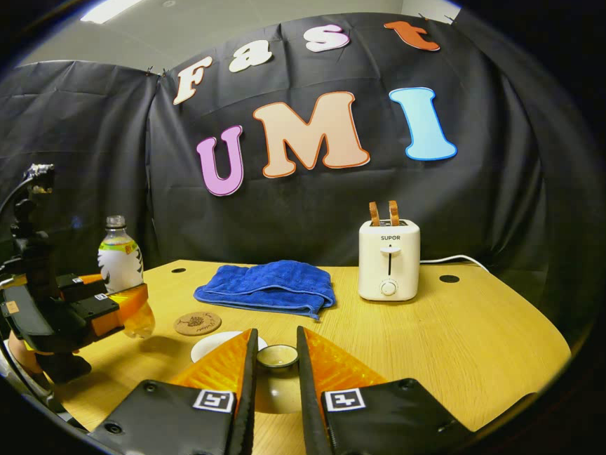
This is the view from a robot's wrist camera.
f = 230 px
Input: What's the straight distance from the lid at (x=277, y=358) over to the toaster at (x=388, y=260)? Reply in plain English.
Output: The distance is about 0.329 m.
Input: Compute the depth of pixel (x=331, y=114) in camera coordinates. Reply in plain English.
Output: Looks like 0.647 m.
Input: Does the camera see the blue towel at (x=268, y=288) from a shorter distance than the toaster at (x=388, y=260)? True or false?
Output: false
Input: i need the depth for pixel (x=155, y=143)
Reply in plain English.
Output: Estimated at 0.967 m.
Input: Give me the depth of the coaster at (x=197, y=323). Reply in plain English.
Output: The depth is 0.355 m.
